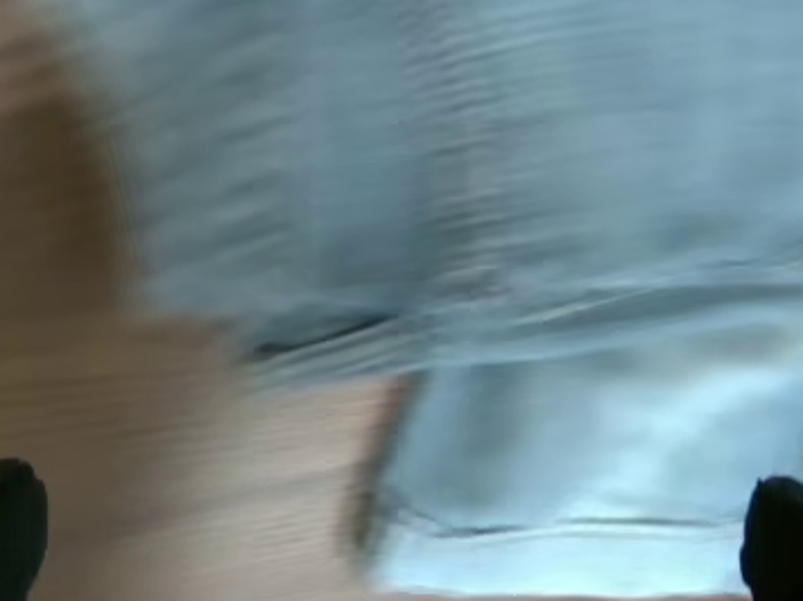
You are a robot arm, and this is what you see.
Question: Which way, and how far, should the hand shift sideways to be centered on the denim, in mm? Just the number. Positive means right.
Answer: +69

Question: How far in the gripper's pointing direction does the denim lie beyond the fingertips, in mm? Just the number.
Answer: 165

